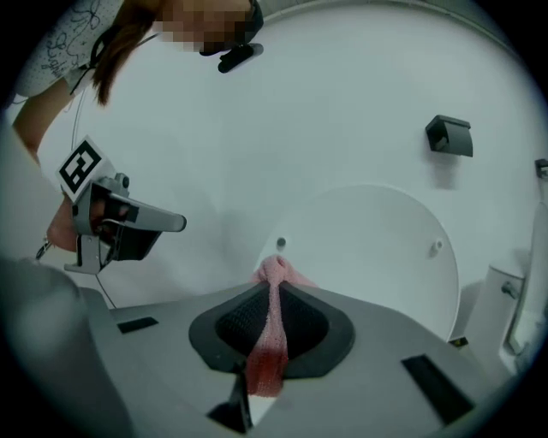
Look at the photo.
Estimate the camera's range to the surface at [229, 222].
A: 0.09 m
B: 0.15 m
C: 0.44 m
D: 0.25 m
D

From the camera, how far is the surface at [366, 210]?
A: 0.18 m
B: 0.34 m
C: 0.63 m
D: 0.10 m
A

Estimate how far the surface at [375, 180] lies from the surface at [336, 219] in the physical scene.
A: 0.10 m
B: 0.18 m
A

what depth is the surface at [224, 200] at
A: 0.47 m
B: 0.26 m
B

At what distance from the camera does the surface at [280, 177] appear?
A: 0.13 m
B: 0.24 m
B

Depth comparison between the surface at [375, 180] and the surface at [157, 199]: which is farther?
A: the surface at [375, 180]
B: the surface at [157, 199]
B

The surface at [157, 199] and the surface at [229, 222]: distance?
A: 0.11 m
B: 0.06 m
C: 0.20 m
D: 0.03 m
C

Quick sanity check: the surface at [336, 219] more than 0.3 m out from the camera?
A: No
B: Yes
A

